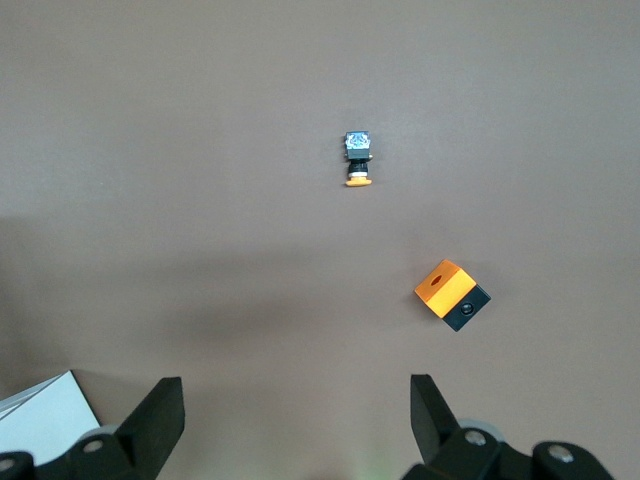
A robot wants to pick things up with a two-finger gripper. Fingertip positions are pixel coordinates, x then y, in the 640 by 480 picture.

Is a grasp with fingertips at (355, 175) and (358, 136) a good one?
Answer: No

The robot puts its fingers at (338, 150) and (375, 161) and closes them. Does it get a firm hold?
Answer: Yes

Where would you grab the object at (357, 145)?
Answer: [[338, 160], [377, 159]]

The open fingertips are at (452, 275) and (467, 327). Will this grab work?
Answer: No

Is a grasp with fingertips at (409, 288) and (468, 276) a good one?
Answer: No

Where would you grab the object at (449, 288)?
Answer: [[432, 317], [472, 272]]

